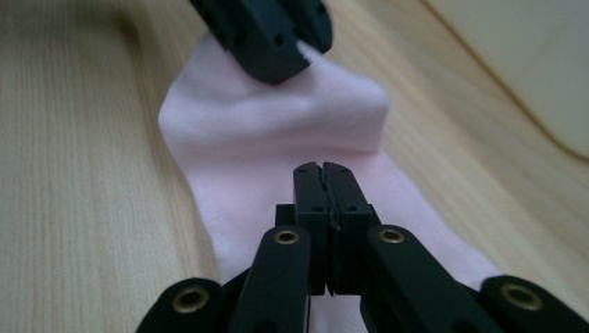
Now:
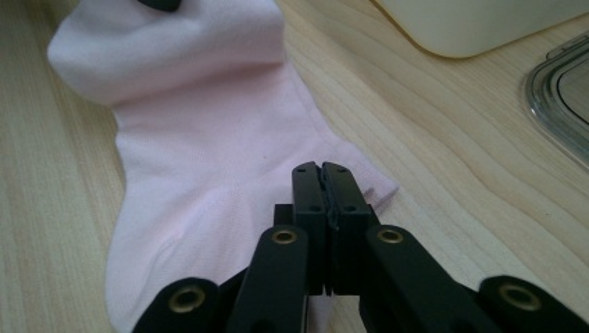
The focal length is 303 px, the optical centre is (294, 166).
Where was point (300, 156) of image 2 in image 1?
hidden
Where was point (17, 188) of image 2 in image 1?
[111, 268]
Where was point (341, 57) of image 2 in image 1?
[467, 145]
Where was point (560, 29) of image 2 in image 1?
out of view
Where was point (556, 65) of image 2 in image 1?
out of view
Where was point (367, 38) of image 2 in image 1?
[494, 124]
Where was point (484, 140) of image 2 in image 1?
out of view
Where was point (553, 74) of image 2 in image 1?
out of view
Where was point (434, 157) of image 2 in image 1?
out of view
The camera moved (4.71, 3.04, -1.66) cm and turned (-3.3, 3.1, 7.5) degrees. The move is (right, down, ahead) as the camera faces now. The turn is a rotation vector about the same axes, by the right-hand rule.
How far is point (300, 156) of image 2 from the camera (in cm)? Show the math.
Match in image 1: hidden, so can't triangulate
Depth by eye ≈ 11.7 cm
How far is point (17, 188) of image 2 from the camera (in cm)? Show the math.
Match in image 1: (111, 268)
Lens distortion: small
Corrected for the turn = (111, 268) rotated by (3.3, -3.1, -7.5) degrees = (106, 276)
Parallax in x = 106 - 17 = 89 px
Pixels from centre = 106 - 294 = -188 px
Depth = (focal length * move right - pixels from centre * move ahead) / parallax = (303 * 4.71 - (-188) * (-1.66)) / 89 = (1427.13 - 312.08) / 89 = 1115.05 / 89 = 12.5 cm
